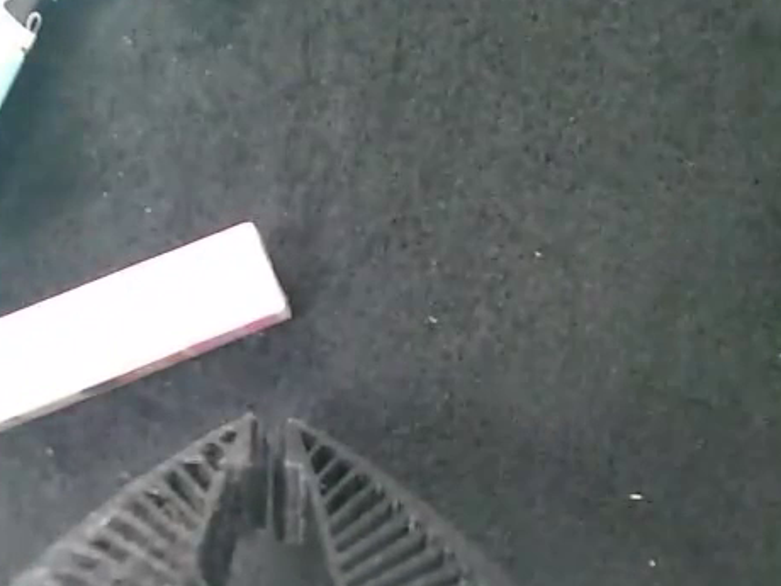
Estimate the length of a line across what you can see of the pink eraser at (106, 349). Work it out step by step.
Physical span ≈ 2.2 cm
Endpoints: (82, 286), (120, 385)
Span in pixels = √((120 - 82)² + (385 - 286)²) = 106 px
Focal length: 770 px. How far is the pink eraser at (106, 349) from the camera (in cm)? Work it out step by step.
Distance from the camera = focal length × physical span / span in pixels = 770 × 2.2 / 106 = 16.0 cm
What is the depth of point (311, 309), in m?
0.17
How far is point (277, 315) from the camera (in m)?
0.16
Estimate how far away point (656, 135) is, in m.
0.17
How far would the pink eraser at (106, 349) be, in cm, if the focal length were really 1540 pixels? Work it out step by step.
Distance from the camera = focal length × physical span / span in pixels = 1540 × 2.2 / 106 = 32.0 cm
